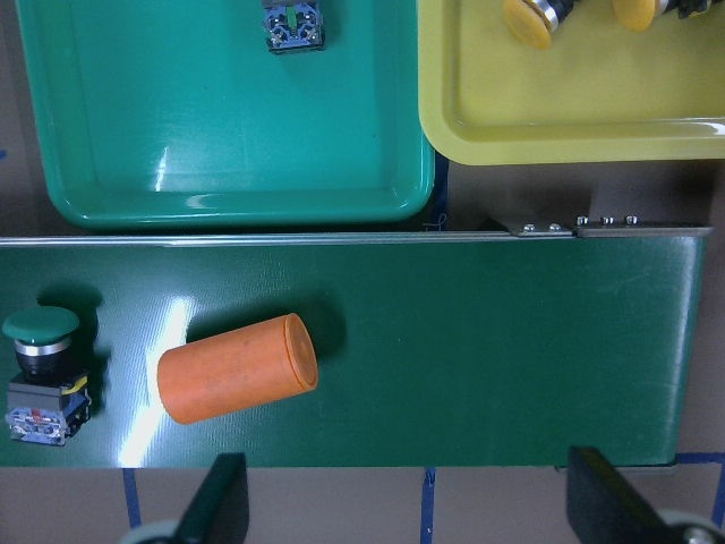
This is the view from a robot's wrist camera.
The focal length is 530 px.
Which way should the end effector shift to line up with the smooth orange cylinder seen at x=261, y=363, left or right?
Hmm, left.
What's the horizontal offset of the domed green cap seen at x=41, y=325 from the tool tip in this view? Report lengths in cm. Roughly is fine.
Roughly 20 centimetres left.
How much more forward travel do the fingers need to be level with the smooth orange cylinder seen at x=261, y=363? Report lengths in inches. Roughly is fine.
It's 5 inches.
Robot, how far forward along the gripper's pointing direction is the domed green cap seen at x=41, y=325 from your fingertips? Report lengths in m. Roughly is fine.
About 0.15 metres along the axis.
